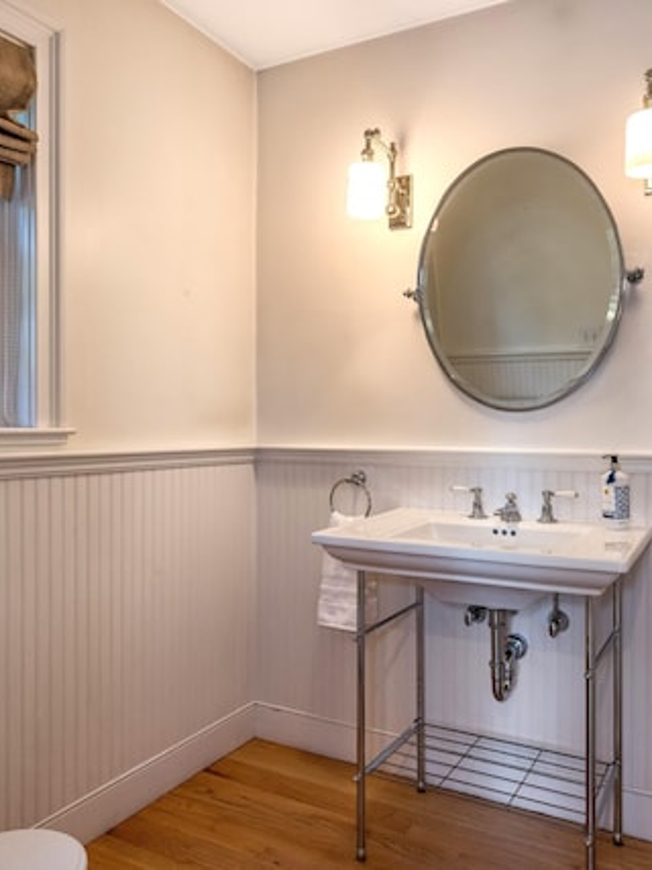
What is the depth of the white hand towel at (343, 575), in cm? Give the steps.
Opposite edges: (356, 515), (345, 631)
True span ≈ 37.6 cm
Span in the image = sqrt((356 - 345)^2 + (631 - 515)^2) = 117 px
Focal length ≈ 700 px
Distance = focal length * true span / span in the image = 700 * 37.6 / 117 = 225.0 cm
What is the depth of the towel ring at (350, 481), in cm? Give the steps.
Opposite edges: (363, 469), (363, 516)
True span ≈ 15.8 cm
Span in the image = 516 - 469 = 47 px
Distance = focal length * true span / span in the image = 700 * 15.8 / 47 = 235.3 cm
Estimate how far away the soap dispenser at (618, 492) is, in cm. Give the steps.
Opposite edges: (616, 455), (616, 522)
True span ≈ 18.6 cm
Span in the image = 522 - 455 = 67 px
Distance = focal length * true span / span in the image = 700 * 18.6 / 67 = 194.3 cm
